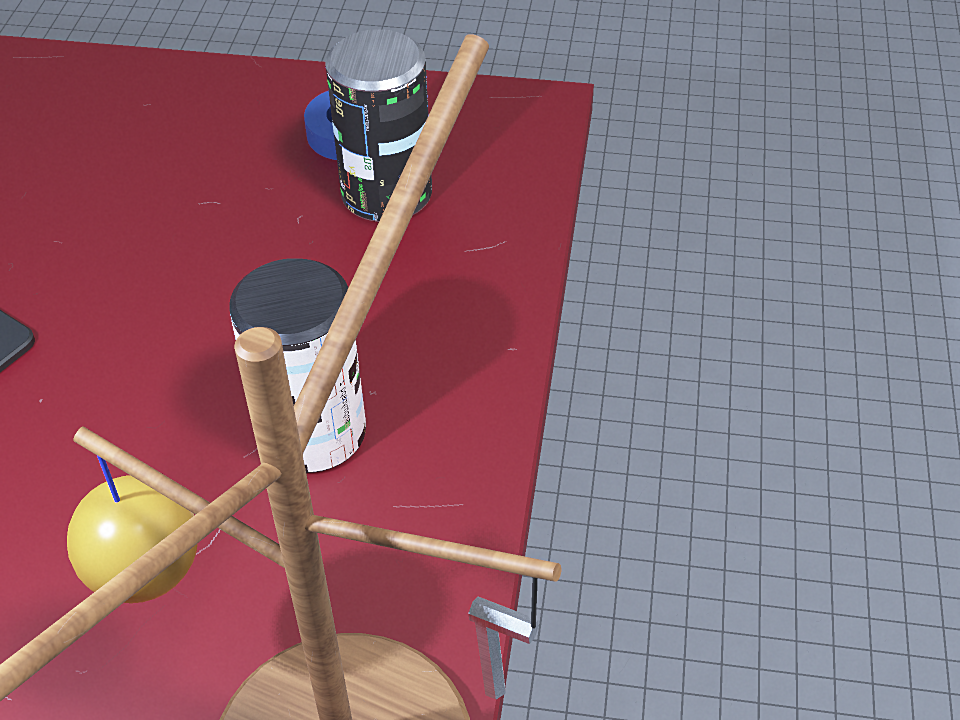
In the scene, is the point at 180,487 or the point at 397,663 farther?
the point at 397,663

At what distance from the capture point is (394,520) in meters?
0.759

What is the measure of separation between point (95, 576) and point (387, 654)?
18.3 centimetres

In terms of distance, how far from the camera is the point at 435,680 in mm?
676

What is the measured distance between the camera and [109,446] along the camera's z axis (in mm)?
530

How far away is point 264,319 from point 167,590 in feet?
0.577

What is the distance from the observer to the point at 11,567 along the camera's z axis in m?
0.741

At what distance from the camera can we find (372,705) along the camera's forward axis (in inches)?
26.26

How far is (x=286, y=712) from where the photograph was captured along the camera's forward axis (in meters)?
0.665

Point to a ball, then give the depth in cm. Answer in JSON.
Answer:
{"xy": [125, 535], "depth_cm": 55.5}

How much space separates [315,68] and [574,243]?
855 millimetres

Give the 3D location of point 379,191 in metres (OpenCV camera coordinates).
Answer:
(-0.070, -0.117, 0.902)

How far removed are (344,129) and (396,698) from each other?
1.275 feet

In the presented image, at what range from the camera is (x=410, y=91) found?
85.0 centimetres

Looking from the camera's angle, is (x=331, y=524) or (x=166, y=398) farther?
(x=166, y=398)

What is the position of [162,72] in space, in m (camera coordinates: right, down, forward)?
(-0.256, -0.232, 1.050)

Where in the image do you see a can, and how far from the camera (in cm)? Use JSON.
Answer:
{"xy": [376, 115], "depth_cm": 85.3}

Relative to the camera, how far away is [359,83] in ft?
2.750

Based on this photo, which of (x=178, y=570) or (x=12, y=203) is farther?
(x=12, y=203)
